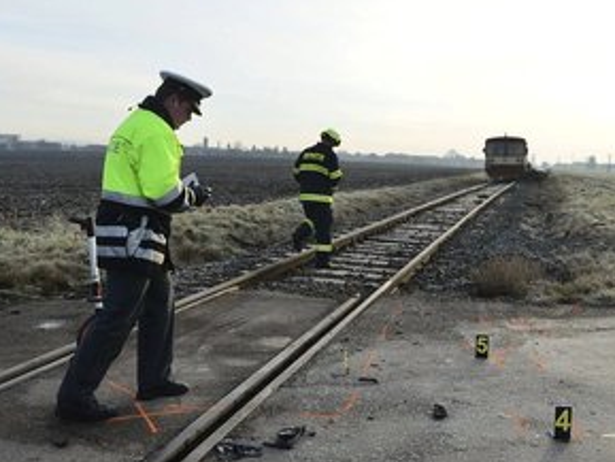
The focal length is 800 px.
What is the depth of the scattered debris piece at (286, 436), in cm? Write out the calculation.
Endpoints: (267, 447), (305, 425)
Real size ≈ 25.4 cm
Size in pixels = √((305 − 267)² + (447 − 425)²) = 44 px
Depth = focal length × real size ÷ size in pixels = 800 × 25.4 ÷ 44 = 461.8 cm
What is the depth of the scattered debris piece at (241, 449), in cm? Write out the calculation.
Endpoints: (213, 448), (262, 453)
Real size ≈ 27.4 cm
Size in pixels = √((262 − 213)² + (453 − 448)²) = 49 px
Depth = focal length × real size ÷ size in pixels = 800 × 27.4 ÷ 49 = 447.3 cm
